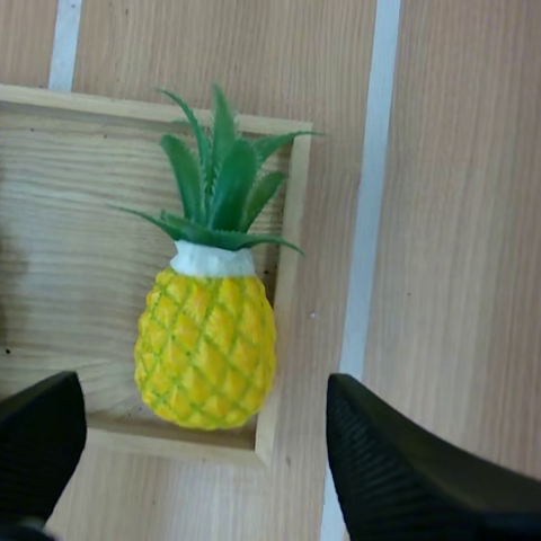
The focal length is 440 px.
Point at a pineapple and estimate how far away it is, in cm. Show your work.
Position in the image: (206, 343)
Endpoints: (200, 428), (219, 87)
Apparent size = √((219 - 200)² + (428 - 87)²) = 342 px
True size ≈ 12.4 cm
Distance from the camera = focal length × true size / apparent size = 440 × 12.4 / 342 = 16.0 cm
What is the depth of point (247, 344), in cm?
15.9
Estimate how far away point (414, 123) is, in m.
0.219
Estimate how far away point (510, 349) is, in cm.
21.9
